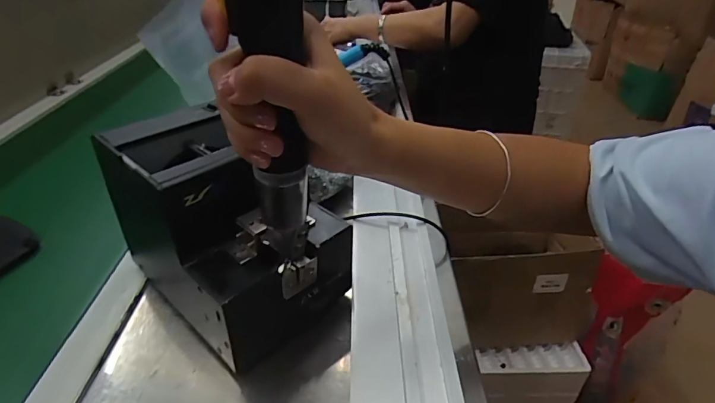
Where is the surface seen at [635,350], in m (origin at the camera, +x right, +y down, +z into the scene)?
(0.571, 0.306, 0.890)

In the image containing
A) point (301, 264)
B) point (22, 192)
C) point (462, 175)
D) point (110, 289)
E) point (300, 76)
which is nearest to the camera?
point (300, 76)

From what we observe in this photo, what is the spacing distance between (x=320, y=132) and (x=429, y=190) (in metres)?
0.107

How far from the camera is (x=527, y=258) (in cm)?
74.4

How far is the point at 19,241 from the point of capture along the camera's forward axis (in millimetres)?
461

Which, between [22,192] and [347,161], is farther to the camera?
[22,192]

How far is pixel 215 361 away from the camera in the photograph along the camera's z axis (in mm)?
337

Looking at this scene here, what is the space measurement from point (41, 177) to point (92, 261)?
0.538 feet

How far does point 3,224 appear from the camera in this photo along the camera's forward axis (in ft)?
1.563

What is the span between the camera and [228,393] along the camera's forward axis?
320 mm

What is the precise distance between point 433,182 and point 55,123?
729 millimetres

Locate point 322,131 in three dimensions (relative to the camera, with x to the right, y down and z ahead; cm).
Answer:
(-2.0, -3.9, 24.4)

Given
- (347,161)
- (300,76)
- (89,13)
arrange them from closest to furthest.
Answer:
(300,76) < (347,161) < (89,13)

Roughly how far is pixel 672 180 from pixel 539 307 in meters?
0.600

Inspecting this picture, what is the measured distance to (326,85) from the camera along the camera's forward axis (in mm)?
228

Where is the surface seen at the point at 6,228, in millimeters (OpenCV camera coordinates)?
(-385, 30, 474)

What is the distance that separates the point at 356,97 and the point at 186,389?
0.246 meters

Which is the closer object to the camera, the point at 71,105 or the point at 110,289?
the point at 110,289

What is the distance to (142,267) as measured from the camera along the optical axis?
0.414 m

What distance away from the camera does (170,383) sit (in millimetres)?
324

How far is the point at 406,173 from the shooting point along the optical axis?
29.4 centimetres

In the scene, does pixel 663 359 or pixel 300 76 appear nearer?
pixel 300 76

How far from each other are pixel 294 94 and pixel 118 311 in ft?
0.947
